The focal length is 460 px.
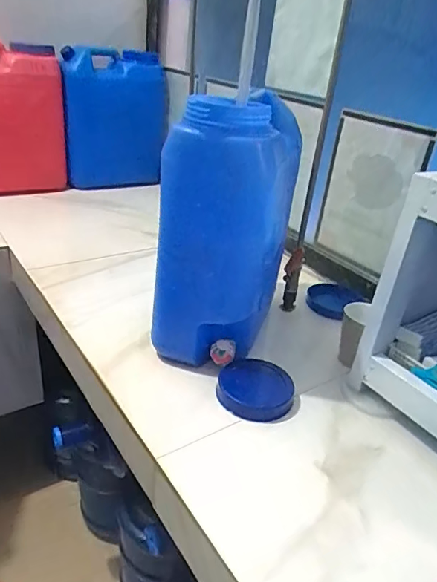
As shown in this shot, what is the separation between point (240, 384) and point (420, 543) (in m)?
0.303

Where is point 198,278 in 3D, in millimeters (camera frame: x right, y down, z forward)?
(-29, -19, 681)

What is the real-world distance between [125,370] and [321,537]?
39.2cm

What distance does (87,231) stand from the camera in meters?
1.423

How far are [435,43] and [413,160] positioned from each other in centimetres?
39.3

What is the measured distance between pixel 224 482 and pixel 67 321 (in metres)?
0.452

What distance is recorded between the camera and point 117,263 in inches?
42.66

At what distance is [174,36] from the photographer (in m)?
1.373

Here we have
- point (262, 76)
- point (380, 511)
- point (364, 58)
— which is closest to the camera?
point (380, 511)

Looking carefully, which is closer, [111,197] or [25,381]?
[25,381]

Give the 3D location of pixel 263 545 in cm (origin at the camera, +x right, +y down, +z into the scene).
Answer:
(5.1, 28.8, 52.5)

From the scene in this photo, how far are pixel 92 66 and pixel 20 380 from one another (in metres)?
0.909

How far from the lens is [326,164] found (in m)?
1.042

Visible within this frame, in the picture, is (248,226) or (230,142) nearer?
(230,142)

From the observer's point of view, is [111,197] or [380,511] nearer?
[380,511]

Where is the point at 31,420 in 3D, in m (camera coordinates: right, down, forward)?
(-0.569, 0.395, 1.412)

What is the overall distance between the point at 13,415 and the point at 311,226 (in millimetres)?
1028

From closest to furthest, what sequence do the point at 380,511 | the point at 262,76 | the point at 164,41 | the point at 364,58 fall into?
the point at 380,511 < the point at 364,58 < the point at 262,76 < the point at 164,41

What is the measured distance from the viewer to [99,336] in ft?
2.758

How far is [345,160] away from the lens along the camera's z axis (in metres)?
1.012

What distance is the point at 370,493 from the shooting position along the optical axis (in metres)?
0.597

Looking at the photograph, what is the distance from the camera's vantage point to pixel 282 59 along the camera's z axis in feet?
3.520

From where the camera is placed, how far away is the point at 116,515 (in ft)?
4.343
